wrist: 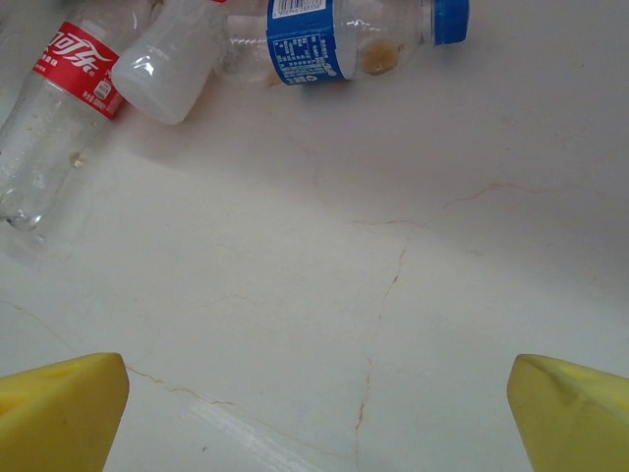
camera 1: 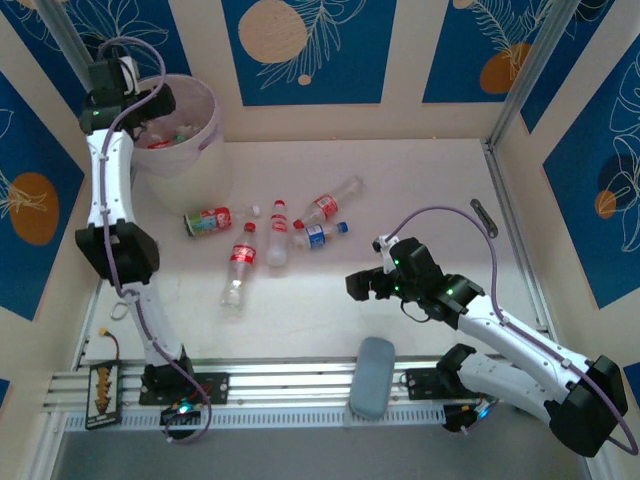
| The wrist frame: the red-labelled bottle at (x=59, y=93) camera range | 29 centimeters |
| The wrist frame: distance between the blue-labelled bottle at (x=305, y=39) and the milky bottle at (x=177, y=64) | 10 centimeters |
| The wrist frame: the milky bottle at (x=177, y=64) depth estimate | 27 centimeters |
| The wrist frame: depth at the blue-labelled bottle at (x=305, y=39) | 22 centimeters |
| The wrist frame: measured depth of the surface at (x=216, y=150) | 29 centimeters |
